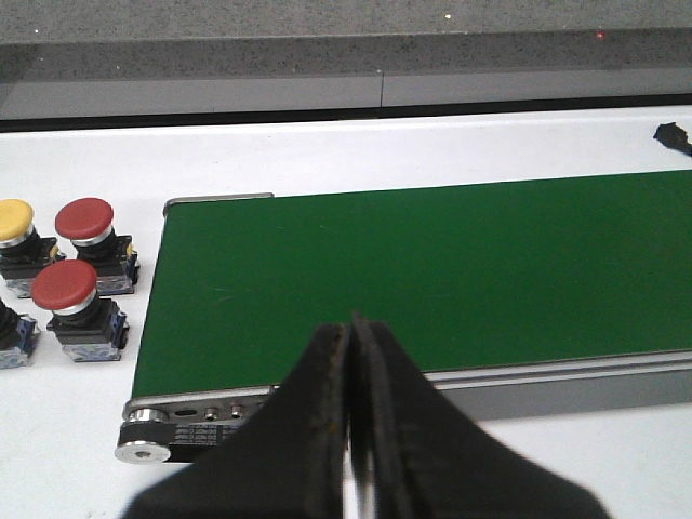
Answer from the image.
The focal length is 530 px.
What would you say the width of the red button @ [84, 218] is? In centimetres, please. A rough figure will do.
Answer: 4cm
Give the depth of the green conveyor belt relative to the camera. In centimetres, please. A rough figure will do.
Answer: 34cm
